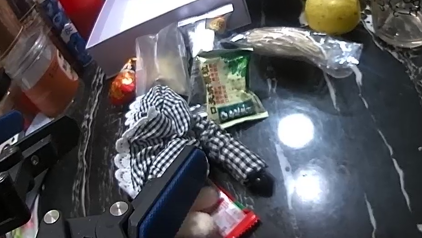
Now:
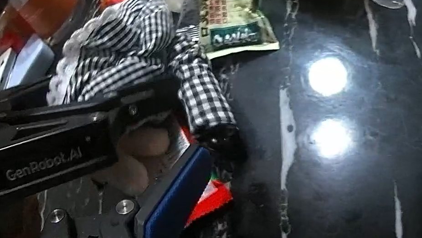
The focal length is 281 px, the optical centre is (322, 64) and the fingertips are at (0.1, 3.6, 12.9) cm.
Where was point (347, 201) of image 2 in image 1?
[335, 209]
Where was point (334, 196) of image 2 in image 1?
[325, 208]
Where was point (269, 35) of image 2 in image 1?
[260, 107]
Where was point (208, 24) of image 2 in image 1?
[215, 105]
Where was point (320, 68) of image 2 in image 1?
[299, 125]
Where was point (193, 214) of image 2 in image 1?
[230, 236]
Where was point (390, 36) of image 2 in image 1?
[345, 96]
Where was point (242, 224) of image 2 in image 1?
[267, 237]
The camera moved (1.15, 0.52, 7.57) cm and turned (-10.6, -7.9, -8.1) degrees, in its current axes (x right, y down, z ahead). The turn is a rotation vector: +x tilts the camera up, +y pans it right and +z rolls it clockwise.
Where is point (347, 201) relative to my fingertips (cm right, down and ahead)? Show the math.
In image 1: (335, 209)
Lens distortion: too large to triangulate
Depth ≈ 12.6 cm
Right of the camera ≈ 1.2 cm
Down from the camera ≈ 6.7 cm
From the fingertips = (right, down, depth) - fingertips = (1.2, 6.7, 12.6) - (0.1, 3.6, 12.9) = (1.1, 3.1, -0.3) cm
Between the fingers? no
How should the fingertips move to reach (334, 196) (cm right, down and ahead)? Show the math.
In image 1: (325, 208)
Lens distortion: too large to triangulate
Depth ≈ 12.8 cm
Right of the camera ≈ 0.6 cm
Down from the camera ≈ 6.5 cm
From the fingertips = (right, down, depth) - fingertips = (0.6, 6.5, 12.8) - (0.1, 3.6, 12.9) = (0.5, 2.9, -0.1) cm
Between the fingers? no
